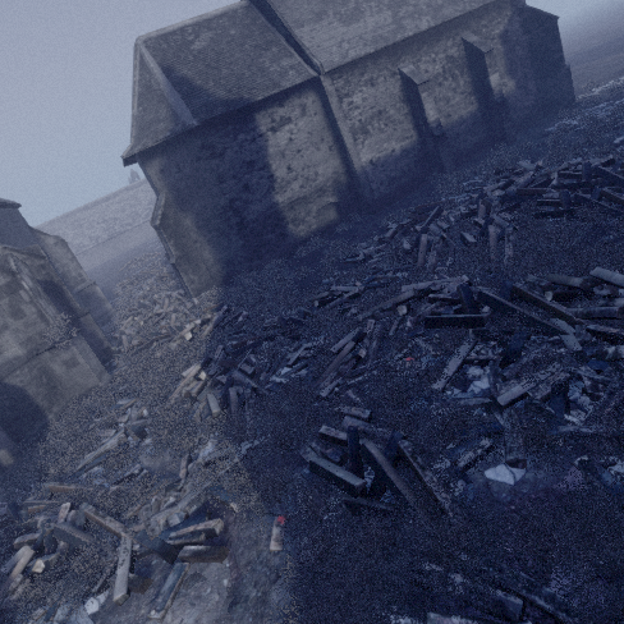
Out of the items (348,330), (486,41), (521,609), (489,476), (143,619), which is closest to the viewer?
(521,609)

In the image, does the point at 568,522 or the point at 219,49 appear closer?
the point at 568,522

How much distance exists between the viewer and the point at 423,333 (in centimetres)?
914

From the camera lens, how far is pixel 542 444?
228 inches

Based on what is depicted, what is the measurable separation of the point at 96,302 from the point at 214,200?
33.5 feet

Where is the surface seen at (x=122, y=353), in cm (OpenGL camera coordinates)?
(-785, -167, -1697)

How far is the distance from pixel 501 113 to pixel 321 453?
2100 cm

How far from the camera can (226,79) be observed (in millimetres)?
17202

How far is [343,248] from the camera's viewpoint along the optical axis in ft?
53.4

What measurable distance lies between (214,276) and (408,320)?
514 inches

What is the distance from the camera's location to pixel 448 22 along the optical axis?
19588 mm

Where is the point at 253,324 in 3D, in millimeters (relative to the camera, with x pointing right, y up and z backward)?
(-1857, -348, -13082)

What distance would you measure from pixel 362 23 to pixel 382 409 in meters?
19.1

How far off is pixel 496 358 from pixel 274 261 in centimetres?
1333

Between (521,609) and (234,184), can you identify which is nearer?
(521,609)

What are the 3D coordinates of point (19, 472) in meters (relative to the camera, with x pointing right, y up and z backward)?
(-7.59, -4.12, -10.87)

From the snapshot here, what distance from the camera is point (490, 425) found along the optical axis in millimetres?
6279

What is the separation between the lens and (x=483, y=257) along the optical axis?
1024 centimetres

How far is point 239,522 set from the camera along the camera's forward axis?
6793mm

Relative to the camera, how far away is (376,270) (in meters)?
13.3

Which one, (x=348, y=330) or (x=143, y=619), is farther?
(x=348, y=330)

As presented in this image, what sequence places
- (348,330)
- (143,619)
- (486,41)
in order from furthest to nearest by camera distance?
1. (486,41)
2. (348,330)
3. (143,619)

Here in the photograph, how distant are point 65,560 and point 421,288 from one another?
904 centimetres
